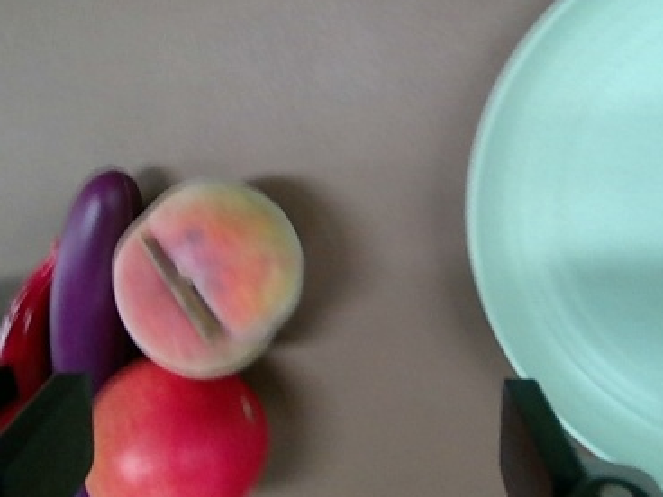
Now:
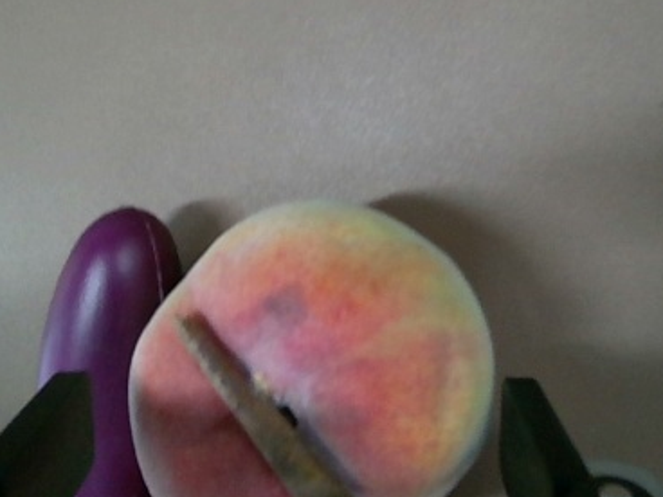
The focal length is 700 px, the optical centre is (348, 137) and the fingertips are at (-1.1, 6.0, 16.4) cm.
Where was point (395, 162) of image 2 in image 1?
[269, 155]
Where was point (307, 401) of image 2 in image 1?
[201, 281]
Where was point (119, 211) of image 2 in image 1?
[110, 173]
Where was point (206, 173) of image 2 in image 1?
[159, 149]
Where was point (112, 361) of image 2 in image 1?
[103, 252]
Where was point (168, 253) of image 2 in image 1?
[135, 195]
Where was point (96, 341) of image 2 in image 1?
[93, 242]
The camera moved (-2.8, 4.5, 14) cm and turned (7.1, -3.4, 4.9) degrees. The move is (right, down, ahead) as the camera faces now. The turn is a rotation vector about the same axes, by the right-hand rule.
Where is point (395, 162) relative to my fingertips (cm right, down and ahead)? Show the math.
Match in image 1: (269, 155)
Lens distortion: small
Corrected for the turn = (269, 155) rotated by (-7.1, 3.4, -4.9) degrees = (316, 247)
Parallax in y = 247 - 162 = 85 px
Pixels from centre = 247 - 137 = 110 px
Depth = (focal length × move down - pixels from centre × move ahead) / parallax = (700 × 4.5 - 110 × 14) / 85 = (3150 - 1540) / 85 = 1610 / 85 = 18.9 cm
Right of the camera = (x - centre x) × depth / focal length = (395 - 348) × 18.9 / 700 = 1.3 cm
Down from the camera = (y - centre y) × depth / focal length = (162 - 137) × 18.9 / 700 = 0.7 cm
Offset = (right, down, depth) - fingertips = (1.3, 0.7, 18.9) - (-1.1, 6.0, 16.4) = (2.4, -5.3, 2.5) cm
Would closing now pinch that exact spot? no
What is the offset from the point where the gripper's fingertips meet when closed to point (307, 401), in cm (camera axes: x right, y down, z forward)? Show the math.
Match in image 1: (201, 281)
Lens distortion: small
Corrected for the turn = (201, 281) rotated by (-7.1, 3.4, -4.9) degrees = (256, 383)
Parallax in x = 256 - 307 = -51 px
Pixels from centre = 256 - 348 = -92 px
Depth = (focal length × move right - pixels from centre × move ahead) / parallax = (700 × (-2.8) - (-92) × 14) / (-51) = (-1960 - (-1288)) / (-51) = -672 / (-51) = 13.2 cm
Right of the camera = (x - centre x) × depth / focal length = (307 - 348) × 13.2 / 700 = -0.8 cm
Down from the camera = (y - centre y) × depth / focal length = (401 - 137) × 13.2 / 700 = 5.0 cm
Offset = (right, down, depth) - fingertips = (-0.8, 5.0, 13.2) - (-1.1, 6.0, 16.4) = (0.3, -1.0, -3.2) cm
Would closing now pinch that exact spot? maybe
